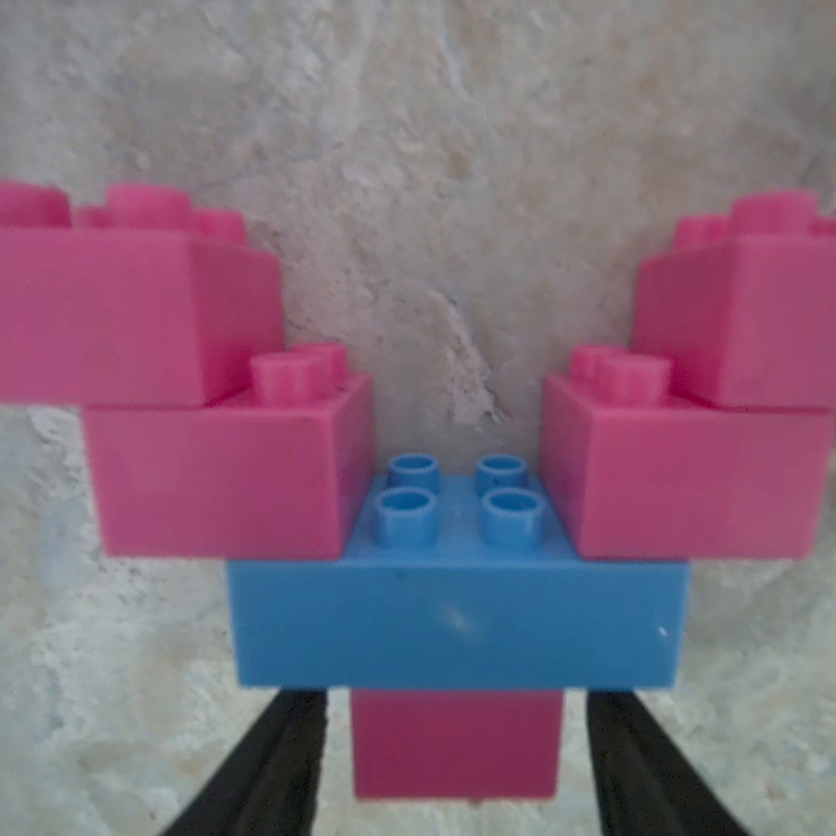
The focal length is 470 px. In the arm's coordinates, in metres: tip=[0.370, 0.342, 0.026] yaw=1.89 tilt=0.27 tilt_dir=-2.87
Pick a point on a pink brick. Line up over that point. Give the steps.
Pink brick: pixel (439, 744)
Where the gripper would land: (467, 686)
Offset right in the image ≈ -0.004 m
Offset up in the image ≈ 0.003 m
Image right, in the arm's axes = (cos(yaw), sin(yaw)) = (cos(1.89), sin(1.89)) = (-0.314, 0.949)
Image up, in the arm's axes = (-sin(yaw), cos(yaw)) = (-0.949, -0.314)
Move = offset right · image right + offset up · image up = -0.004 · (-0.314, 0.949) + 0.003 · (-0.949, -0.314) = (-0.002, -0.005) m
Goal = tip + move = (0.370, 0.342) + (-0.002, -0.005) = (0.368, 0.337) m
Distance to move = √((-0.002)² + (-0.005)²) = 0.005 m
Lined up before the move (within 0.02 m)? 0.005 < 0.02, so yes
